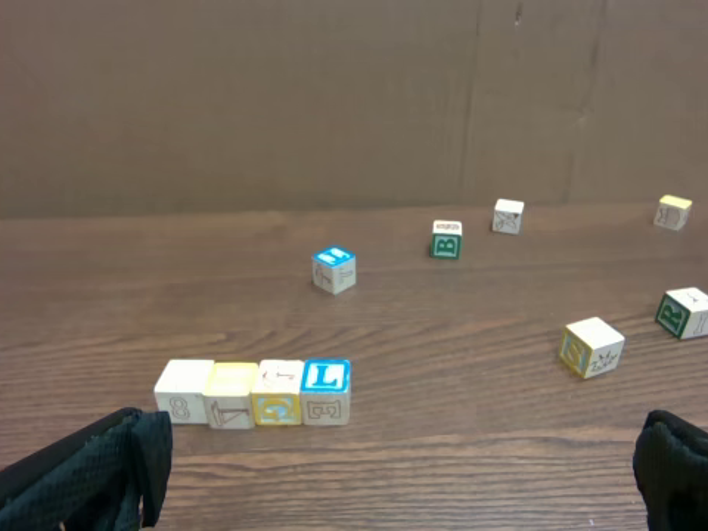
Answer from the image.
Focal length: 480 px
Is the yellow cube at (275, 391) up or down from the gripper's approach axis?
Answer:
down
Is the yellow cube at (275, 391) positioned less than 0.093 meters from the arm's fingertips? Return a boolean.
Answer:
false
